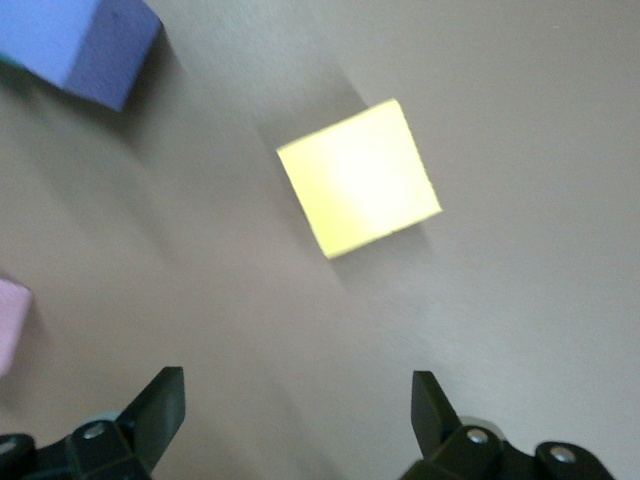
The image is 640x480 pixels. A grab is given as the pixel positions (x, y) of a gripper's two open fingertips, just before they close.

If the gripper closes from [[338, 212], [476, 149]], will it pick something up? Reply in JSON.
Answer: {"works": false, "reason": "finger_hits_object"}

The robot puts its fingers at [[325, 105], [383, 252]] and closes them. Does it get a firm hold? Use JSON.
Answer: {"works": true}

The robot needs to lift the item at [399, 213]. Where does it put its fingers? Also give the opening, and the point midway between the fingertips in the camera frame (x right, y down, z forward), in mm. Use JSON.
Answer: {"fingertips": [[285, 211], [424, 151]], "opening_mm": 86, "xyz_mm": [18, -36, 221]}

